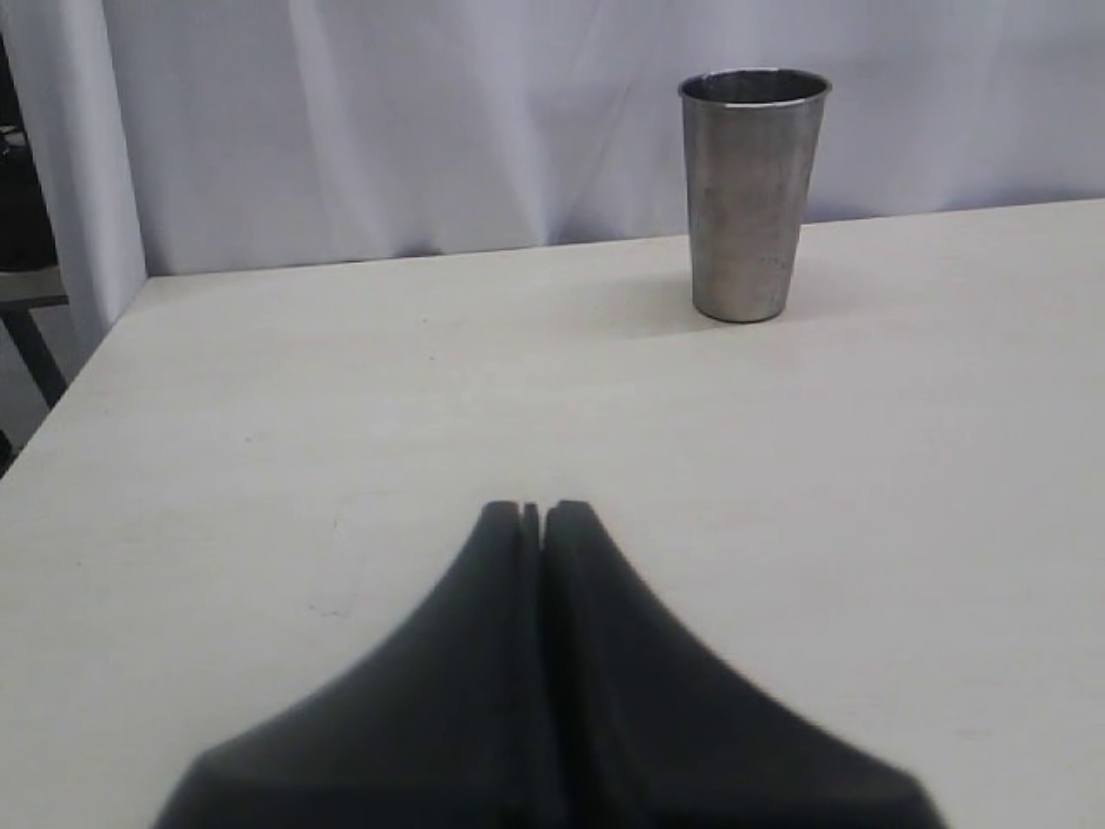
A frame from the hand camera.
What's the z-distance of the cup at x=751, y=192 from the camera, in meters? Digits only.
0.500
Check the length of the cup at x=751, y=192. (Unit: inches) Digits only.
6.4
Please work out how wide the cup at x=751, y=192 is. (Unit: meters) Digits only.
0.072
